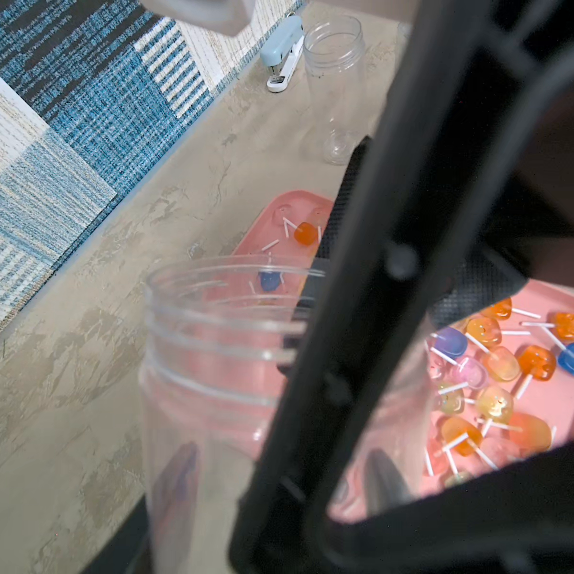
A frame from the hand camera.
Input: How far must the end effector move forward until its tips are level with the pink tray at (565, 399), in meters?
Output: 0.099 m
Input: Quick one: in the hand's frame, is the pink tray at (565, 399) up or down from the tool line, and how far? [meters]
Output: down by 0.081 m
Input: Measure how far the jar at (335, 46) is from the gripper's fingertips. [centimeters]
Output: 31.4 cm
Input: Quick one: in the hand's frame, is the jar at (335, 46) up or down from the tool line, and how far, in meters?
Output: up by 0.131 m
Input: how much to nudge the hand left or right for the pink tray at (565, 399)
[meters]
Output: right by 0.193 m
